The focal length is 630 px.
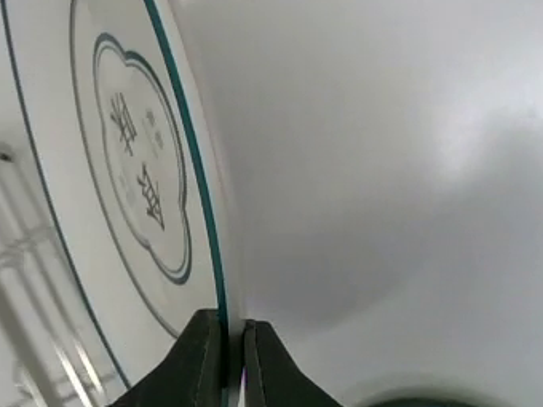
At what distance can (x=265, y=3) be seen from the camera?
1.190 ft

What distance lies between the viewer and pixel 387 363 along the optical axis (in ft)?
1.162

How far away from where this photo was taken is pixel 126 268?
22.7 cm

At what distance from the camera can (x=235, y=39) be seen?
0.371 meters

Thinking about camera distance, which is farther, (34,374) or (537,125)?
(34,374)

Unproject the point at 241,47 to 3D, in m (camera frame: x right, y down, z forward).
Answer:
(-0.018, -0.090, 0.370)

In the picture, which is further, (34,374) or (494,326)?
(34,374)

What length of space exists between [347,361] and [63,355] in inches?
8.06

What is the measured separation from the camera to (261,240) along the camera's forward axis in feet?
1.230

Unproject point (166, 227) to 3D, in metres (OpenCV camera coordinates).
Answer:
(-0.032, 0.007, 0.191)

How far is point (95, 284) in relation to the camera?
25.2 cm

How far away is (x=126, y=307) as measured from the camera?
9.17 inches

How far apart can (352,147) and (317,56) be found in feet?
0.178

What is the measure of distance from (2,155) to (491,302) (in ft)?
1.095

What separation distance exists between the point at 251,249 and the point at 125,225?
6.43 inches

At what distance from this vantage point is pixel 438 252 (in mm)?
341

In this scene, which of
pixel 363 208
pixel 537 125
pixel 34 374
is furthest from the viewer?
pixel 34 374

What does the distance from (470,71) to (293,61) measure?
0.312 ft

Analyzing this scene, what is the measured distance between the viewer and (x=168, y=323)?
207 millimetres

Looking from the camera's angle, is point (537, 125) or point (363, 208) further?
point (363, 208)

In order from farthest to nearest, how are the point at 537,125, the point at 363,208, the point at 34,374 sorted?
the point at 34,374, the point at 363,208, the point at 537,125

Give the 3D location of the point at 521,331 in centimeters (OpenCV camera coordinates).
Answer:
(13.0, 6.7, 32.9)

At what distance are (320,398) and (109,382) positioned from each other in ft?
1.189
